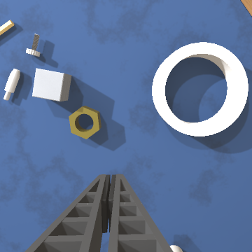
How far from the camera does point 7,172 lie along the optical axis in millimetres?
275

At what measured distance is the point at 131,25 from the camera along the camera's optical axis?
24.3 cm

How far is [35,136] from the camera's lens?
266mm

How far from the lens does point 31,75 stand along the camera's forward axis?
0.255 metres

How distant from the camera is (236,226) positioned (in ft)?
0.916

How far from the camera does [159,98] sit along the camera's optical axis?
23.2cm

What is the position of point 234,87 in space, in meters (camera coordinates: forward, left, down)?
(0.234, -0.117, -0.041)

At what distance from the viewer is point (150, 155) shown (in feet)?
0.876

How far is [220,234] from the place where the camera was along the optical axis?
0.923 feet

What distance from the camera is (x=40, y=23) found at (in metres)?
0.245
